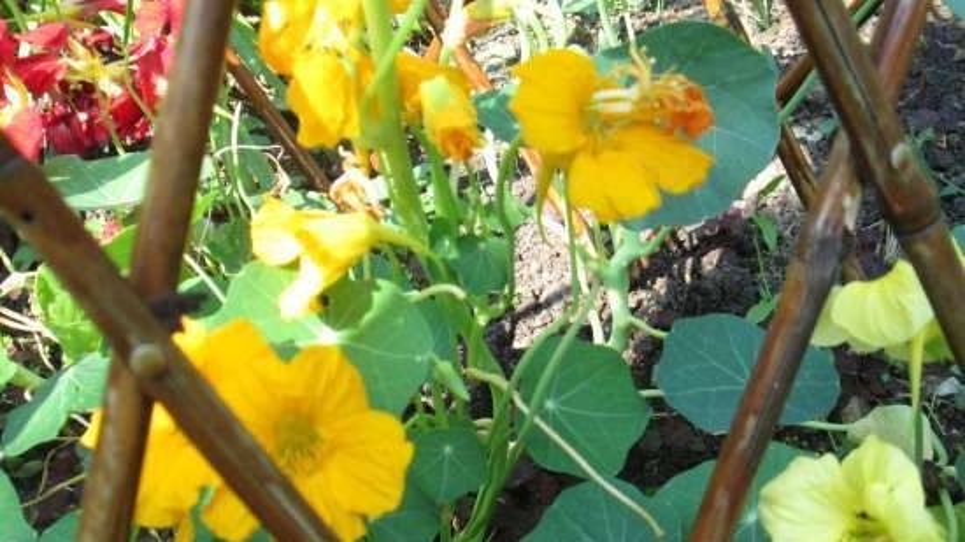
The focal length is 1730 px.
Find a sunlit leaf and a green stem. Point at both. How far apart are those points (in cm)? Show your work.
Sunlit leaf: at (727, 370), depth ~ 57.9 cm
Green stem: at (551, 374), depth ~ 54.0 cm
Difference across the image ~ 6.0 cm
Depth difference = 57.9 - 54.0 = 3.9 cm
Straight-line distance = sqrt(difference across the image**2 + depth difference**2) = sqrt(6.0**2 + 3.9**2) = 7.2 cm
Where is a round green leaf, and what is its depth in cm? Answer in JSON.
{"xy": [730, 106], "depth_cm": 56.8}
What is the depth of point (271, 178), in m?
0.815
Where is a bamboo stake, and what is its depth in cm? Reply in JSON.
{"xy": [276, 123], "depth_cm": 67.2}
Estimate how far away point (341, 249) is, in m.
0.481
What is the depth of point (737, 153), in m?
0.565
